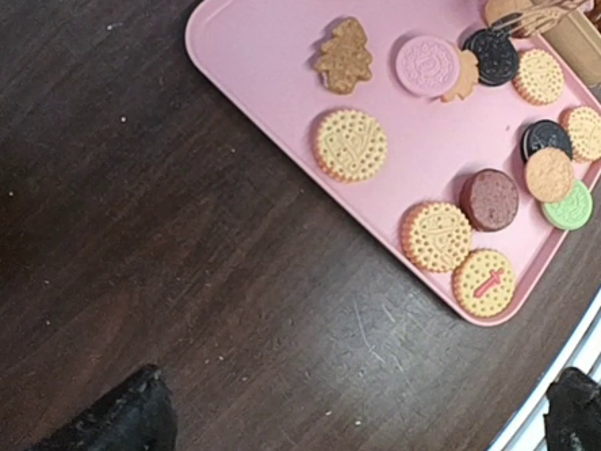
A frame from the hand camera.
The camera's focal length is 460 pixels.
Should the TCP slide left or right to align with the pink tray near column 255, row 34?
left
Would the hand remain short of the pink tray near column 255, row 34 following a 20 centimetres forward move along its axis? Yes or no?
yes
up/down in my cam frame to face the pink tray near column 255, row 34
up
